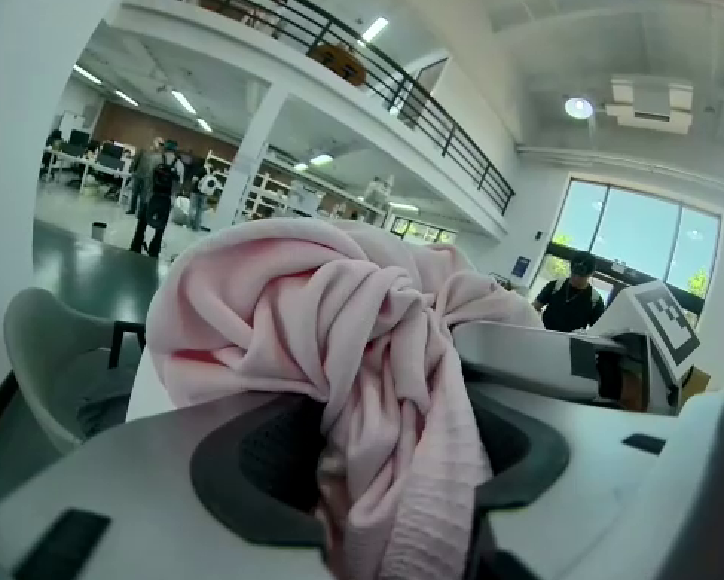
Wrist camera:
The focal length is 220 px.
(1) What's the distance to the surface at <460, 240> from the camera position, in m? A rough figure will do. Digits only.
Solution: 5.5
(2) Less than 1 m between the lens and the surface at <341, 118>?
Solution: nope
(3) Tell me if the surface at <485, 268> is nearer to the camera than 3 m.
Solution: nope
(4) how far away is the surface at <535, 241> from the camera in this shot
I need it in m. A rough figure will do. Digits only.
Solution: 4.1
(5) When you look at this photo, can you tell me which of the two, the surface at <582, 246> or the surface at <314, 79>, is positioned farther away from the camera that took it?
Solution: surface at <582, 246>
